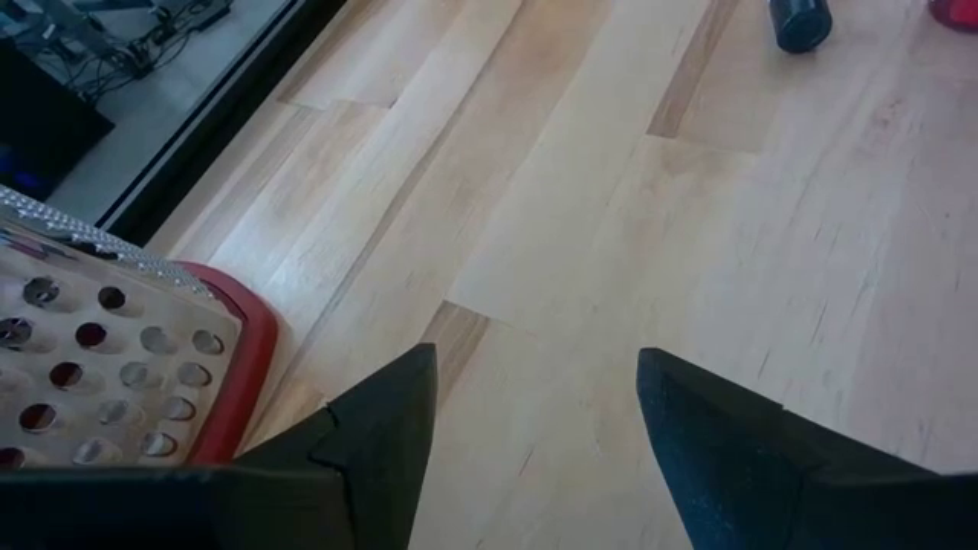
Projected onto the approach axis, the distance from the fingertips to the grater at (106, 359) comes to 3.8 centimeters.
From the hand's current position, the grater at (106, 359) is to the left.
